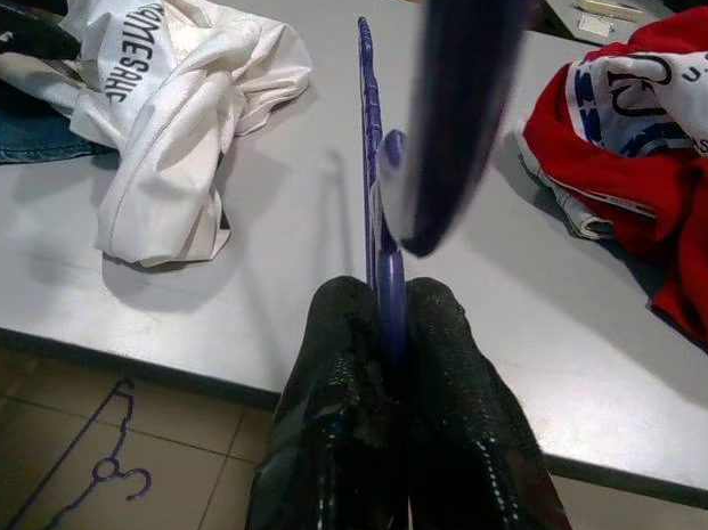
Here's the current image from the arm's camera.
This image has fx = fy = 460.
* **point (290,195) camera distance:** 28.2 cm
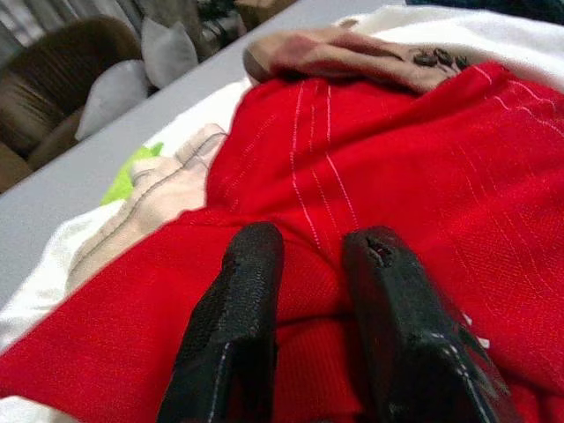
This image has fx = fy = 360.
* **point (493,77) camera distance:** 12.3 cm
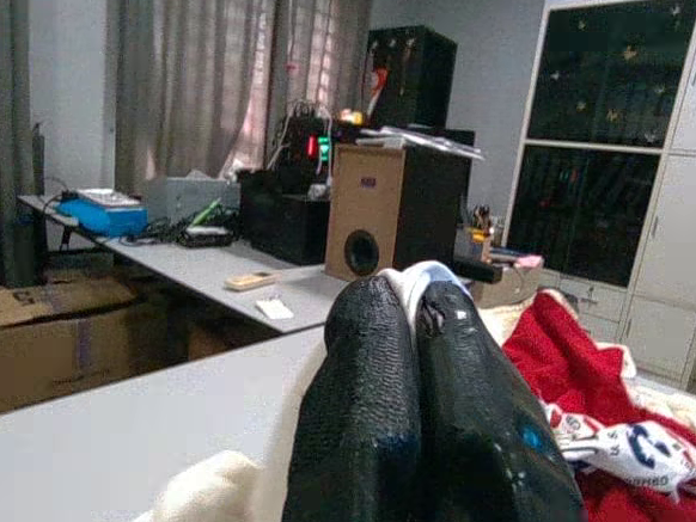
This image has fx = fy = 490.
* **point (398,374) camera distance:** 6.5 cm
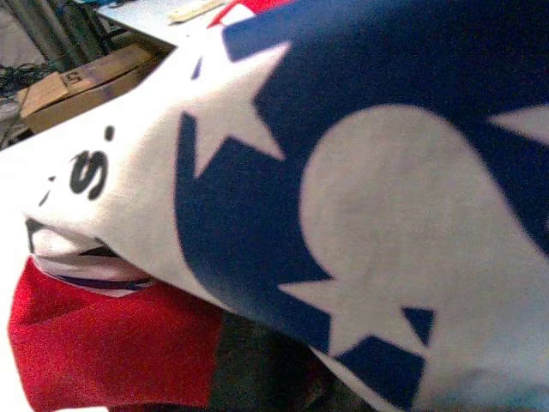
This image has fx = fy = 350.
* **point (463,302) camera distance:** 4.6 cm
